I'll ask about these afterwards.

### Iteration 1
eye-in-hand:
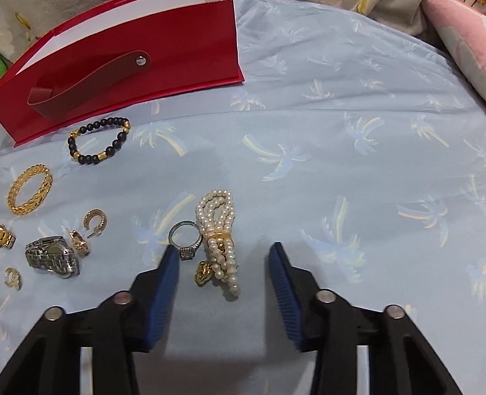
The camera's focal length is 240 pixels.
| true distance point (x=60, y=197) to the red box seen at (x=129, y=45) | 15.1 centimetres |
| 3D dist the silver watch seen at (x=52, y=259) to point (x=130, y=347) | 10.0 centimetres |
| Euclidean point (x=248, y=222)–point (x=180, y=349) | 8.2 centimetres |

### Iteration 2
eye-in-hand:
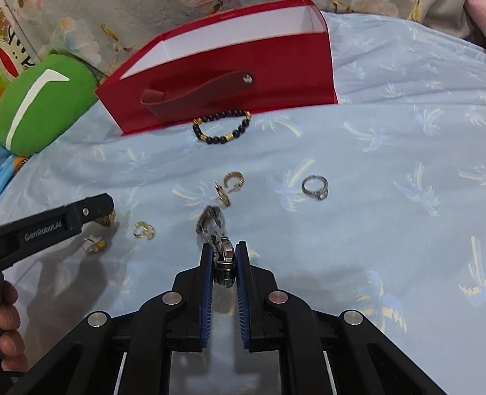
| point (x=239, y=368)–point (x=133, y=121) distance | 34.4 centimetres |
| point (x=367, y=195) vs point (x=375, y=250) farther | point (x=367, y=195) |

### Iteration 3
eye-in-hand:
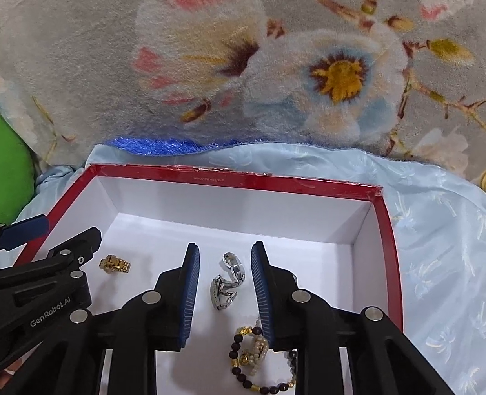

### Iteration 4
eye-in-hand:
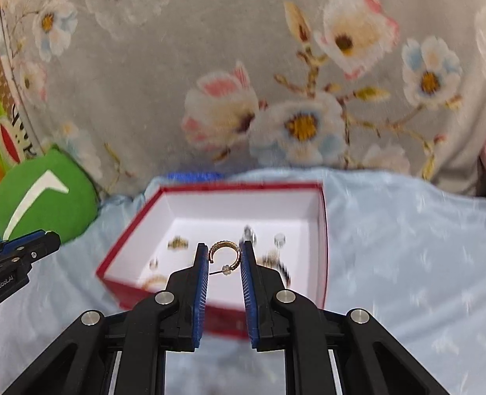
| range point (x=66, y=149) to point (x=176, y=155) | 35.1 centimetres |
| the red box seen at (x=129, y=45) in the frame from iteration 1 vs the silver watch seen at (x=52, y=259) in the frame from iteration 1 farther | the red box |
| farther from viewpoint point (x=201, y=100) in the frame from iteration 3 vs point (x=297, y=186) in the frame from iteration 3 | point (x=201, y=100) in the frame from iteration 3 |
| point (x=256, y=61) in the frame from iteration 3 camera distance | 24.9 centimetres |
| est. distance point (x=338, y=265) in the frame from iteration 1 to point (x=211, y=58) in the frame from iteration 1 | 21.2 centimetres |
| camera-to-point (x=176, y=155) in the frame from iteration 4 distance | 57.1 centimetres |
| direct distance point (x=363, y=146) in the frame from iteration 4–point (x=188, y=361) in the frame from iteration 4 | 52.7 centimetres |
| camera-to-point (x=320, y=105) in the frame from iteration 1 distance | 21.4 centimetres |
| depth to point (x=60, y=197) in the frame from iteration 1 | 15.9 centimetres |
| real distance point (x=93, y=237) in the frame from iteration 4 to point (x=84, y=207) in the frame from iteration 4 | 12.0 centimetres |
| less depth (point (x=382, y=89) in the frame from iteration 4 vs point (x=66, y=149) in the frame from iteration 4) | point (x=382, y=89) in the frame from iteration 4 |
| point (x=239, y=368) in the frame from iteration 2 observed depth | 11.1 centimetres |
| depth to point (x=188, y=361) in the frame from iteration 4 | 26.6 centimetres |
